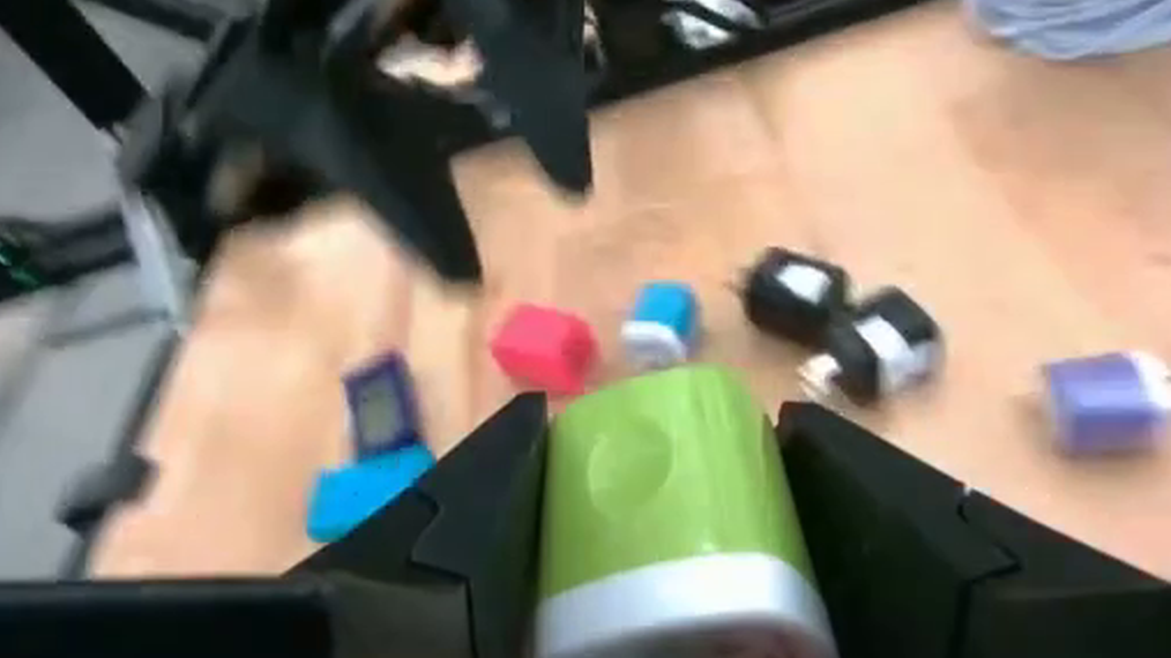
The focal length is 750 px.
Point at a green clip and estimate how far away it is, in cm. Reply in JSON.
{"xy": [668, 502], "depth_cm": 7.6}
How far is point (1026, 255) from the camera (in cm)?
33.9
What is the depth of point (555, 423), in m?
0.094
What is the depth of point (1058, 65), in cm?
41.3
